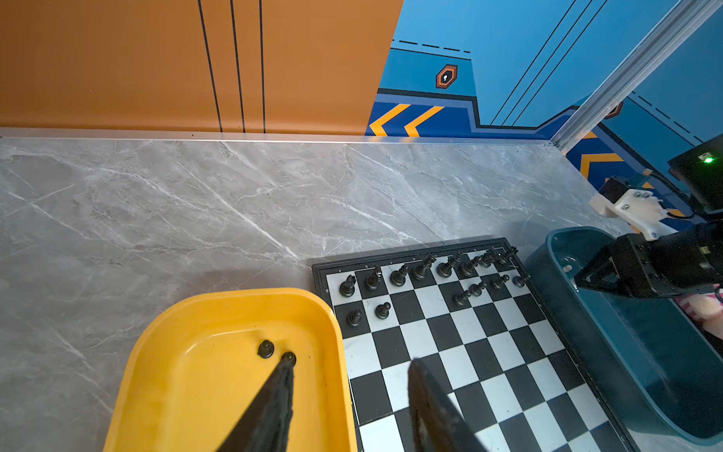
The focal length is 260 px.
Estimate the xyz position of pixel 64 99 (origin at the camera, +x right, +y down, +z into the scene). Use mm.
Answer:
(-419, -166, 352)

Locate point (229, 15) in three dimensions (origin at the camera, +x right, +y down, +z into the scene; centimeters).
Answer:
(-17.5, -26.0, 33.9)

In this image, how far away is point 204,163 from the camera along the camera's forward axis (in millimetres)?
386

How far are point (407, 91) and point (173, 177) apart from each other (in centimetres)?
42.1

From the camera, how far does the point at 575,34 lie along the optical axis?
526 mm

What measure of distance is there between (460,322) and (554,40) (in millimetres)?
546

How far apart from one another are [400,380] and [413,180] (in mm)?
317

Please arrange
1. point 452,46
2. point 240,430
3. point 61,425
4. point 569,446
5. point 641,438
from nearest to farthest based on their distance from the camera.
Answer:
point 240,430 < point 61,425 < point 569,446 < point 641,438 < point 452,46

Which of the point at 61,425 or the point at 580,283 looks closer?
the point at 61,425

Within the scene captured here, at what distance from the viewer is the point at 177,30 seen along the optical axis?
33.4cm

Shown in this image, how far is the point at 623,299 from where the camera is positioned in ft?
1.402

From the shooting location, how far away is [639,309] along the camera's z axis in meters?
0.413

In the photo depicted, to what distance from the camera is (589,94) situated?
0.674 metres

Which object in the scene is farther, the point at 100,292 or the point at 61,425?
the point at 100,292

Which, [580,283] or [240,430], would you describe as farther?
[580,283]

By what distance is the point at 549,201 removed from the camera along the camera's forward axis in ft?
1.854

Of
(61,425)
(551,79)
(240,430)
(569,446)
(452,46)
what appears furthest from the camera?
(551,79)

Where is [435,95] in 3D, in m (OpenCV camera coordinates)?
(0.147, -0.246, 0.539)

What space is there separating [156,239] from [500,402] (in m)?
0.426

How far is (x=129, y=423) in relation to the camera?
179mm

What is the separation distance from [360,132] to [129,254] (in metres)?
0.426

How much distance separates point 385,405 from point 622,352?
1.228ft

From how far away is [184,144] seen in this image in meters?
0.396
